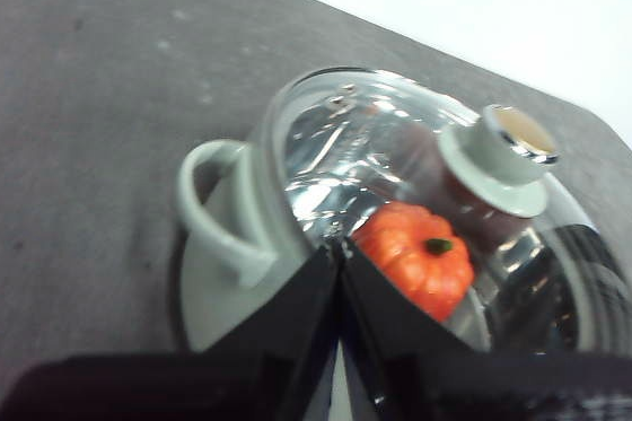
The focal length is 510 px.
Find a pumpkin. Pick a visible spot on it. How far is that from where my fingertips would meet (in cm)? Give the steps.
Where the fingertips would meet: at (337, 254), depth ≈ 13.3 cm
Pumpkin: at (419, 256), depth ≈ 30.6 cm
Forward = object depth - fingertip depth = 30.6 - 13.3 = 17.3 cm
Right of the fingertips ≈ 4.9 cm
Down from the fingertips ≈ 3.6 cm
Straight-line distance = sqrt(forward^2 + right^2 + down^2) = sqrt(17.3^2 + 4.9^2 + 3.6^2) = 18.3 cm
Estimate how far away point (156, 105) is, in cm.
44.8
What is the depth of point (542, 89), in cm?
111.4
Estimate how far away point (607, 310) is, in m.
0.302
